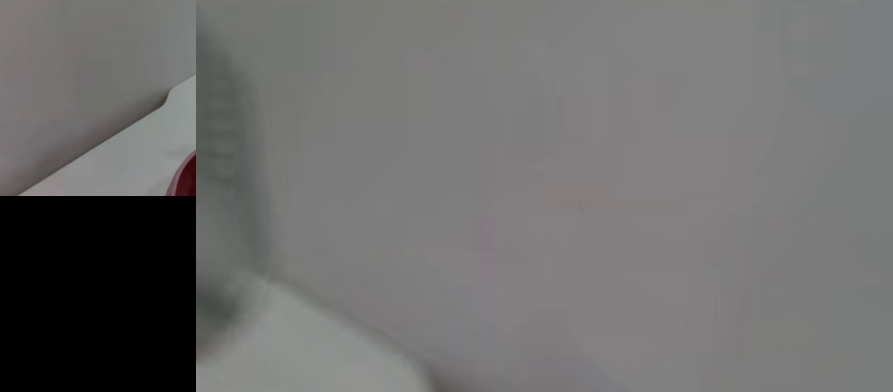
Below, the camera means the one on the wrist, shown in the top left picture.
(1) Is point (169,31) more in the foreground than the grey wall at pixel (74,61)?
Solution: No.
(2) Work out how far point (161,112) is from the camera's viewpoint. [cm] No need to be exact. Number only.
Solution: 43
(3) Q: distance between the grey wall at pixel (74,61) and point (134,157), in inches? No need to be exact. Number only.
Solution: 7
